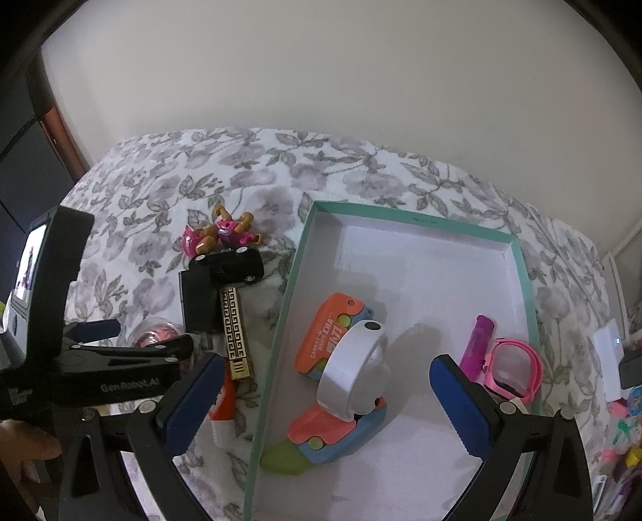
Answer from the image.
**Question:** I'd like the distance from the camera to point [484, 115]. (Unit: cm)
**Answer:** 23.7 cm

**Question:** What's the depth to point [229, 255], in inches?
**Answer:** 8.1 in

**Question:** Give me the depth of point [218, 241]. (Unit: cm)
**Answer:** 22.9 cm

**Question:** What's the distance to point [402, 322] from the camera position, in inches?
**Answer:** 7.9 in

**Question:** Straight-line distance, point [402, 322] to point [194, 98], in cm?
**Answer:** 57.2 cm

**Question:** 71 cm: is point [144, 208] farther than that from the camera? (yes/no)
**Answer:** No

